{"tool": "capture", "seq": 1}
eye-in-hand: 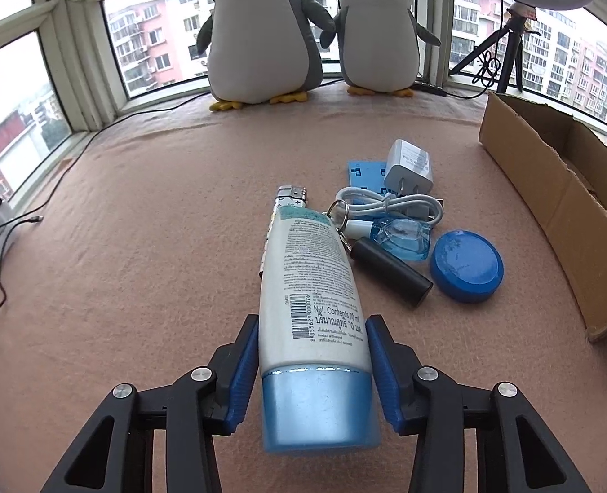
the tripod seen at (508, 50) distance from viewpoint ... 25.5cm
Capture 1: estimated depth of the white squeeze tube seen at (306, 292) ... 10.6cm
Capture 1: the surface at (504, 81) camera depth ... 28.4cm
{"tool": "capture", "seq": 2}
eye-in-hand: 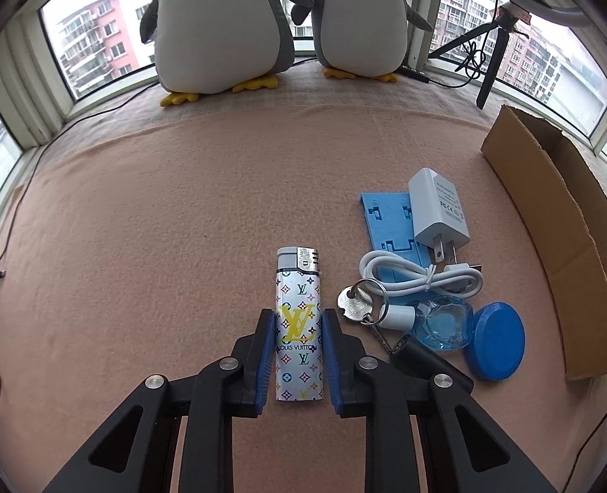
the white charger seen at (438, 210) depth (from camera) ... 12.2cm
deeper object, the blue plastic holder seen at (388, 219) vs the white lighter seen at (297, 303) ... the blue plastic holder
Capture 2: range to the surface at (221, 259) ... 14.0cm
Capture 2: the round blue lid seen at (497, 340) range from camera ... 10.2cm
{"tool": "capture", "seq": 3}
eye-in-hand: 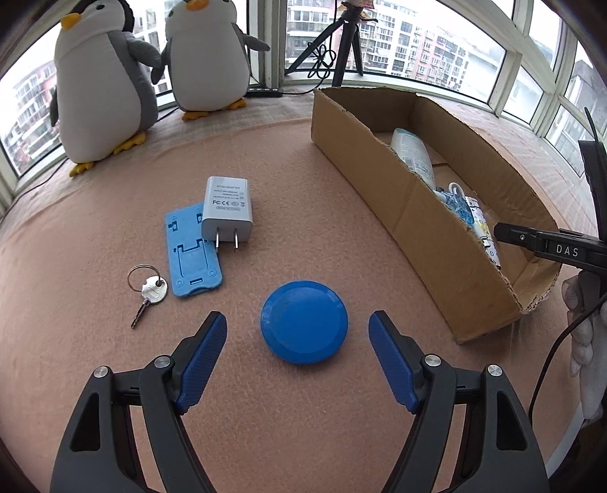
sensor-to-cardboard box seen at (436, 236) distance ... 12.0cm
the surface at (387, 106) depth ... 23.3cm
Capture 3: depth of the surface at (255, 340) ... 12.6cm
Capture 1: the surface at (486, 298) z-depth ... 13.2cm
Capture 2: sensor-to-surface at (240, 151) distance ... 18.5cm
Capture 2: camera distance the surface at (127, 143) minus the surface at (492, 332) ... 10.0cm
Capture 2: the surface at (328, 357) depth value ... 9.0cm
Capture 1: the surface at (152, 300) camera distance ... 16.2cm
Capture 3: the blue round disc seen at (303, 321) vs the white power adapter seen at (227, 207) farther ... the white power adapter
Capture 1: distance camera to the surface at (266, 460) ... 9.8cm
